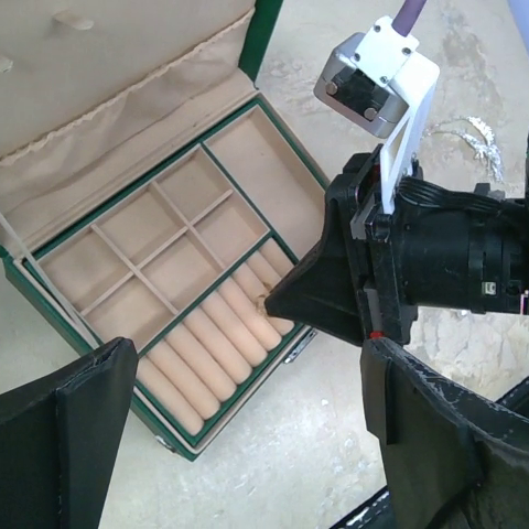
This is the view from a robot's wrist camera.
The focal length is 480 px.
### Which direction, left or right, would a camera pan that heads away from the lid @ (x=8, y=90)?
right

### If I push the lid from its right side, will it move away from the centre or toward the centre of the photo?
away from the centre

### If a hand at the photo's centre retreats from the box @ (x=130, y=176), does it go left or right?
right

